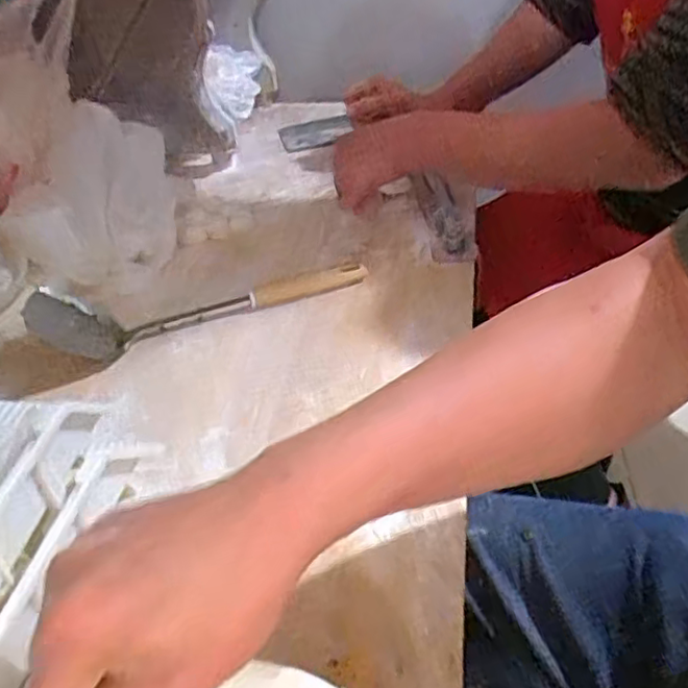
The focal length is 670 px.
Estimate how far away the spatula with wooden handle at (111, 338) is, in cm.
66.1
